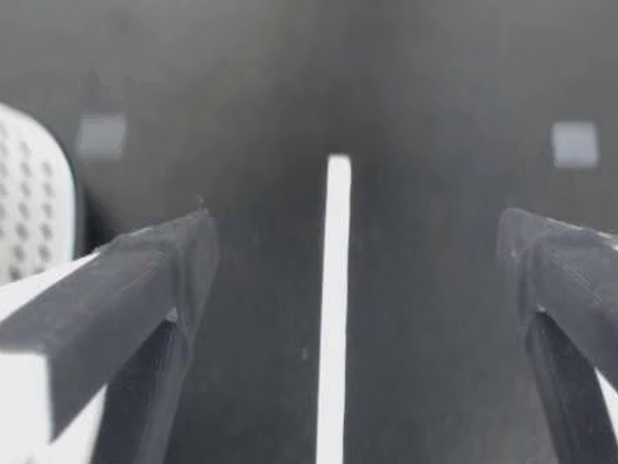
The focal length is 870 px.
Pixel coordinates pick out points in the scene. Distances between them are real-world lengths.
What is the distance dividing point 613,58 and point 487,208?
0.330ft

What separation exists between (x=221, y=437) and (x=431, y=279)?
0.340ft

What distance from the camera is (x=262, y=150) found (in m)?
0.384

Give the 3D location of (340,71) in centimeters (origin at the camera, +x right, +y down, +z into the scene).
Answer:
(1.4, -7.4, 39.9)

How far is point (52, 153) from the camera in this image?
1.149 feet

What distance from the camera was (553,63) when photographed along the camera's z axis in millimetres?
396

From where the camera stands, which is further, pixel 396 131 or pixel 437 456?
pixel 396 131

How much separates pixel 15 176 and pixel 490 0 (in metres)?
0.230

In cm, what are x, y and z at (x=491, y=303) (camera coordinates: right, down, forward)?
(7.4, 2.9, 35.2)

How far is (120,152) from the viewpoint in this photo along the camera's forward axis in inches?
15.24

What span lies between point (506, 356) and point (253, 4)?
20.4 cm

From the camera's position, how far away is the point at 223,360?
1.141 ft

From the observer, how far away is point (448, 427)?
1.093 feet

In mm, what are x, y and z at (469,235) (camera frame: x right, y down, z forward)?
(68, 2, 364)

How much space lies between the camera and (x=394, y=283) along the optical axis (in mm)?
357

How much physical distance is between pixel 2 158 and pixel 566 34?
0.841ft

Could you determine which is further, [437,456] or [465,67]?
[465,67]

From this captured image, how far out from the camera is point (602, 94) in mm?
389

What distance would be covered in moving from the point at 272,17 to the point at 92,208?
4.87 inches

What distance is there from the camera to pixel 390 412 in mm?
337
